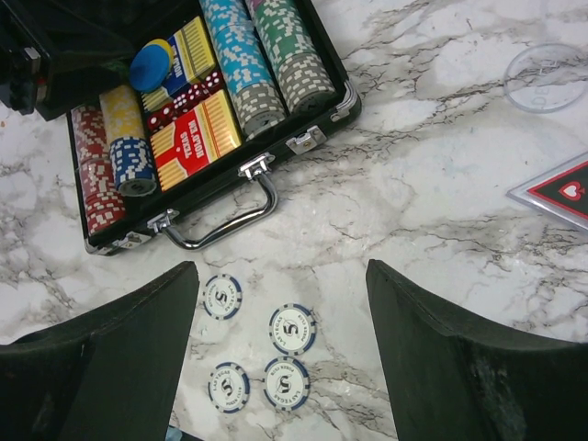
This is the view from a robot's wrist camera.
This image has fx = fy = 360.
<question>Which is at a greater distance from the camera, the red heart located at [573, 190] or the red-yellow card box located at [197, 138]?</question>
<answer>the red-yellow card box</answer>
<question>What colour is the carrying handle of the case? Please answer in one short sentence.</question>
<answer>The handle is shiny silver.</answer>
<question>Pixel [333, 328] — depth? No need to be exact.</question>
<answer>28 centimetres</answer>
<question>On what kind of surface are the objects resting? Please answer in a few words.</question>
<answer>A white marble-patterned surface</answer>
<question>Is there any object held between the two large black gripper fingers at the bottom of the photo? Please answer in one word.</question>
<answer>No</answer>
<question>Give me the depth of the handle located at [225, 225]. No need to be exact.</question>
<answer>32 centimetres</answer>
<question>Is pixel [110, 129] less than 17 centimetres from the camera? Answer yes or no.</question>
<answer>no</answer>
